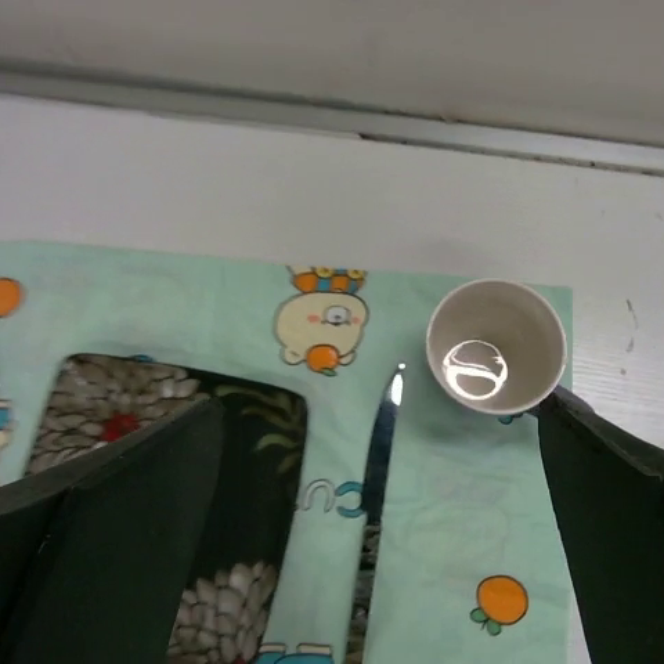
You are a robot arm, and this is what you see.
Measured at the fingertips, my distance to the cartoon-print placemat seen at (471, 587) is 285 millimeters.
For the fingertips to be even with the knife, the arm must advance 132 millimeters.
